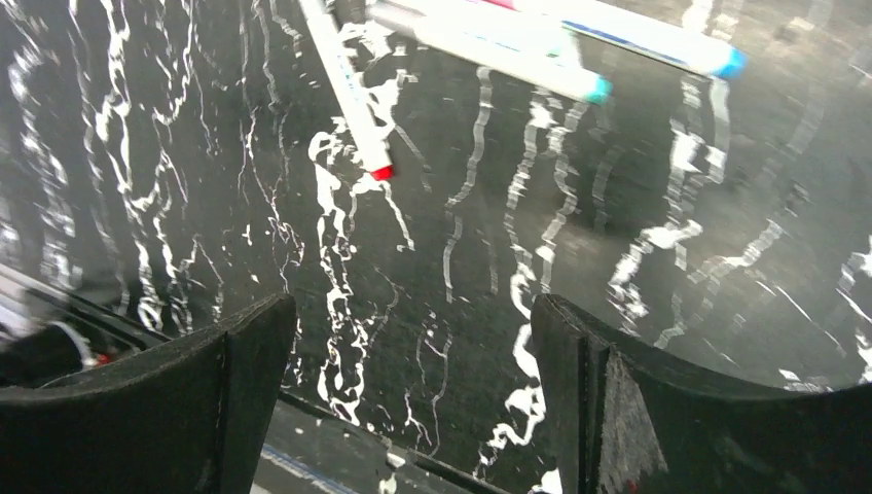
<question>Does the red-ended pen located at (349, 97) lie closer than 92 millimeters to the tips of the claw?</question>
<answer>nope</answer>
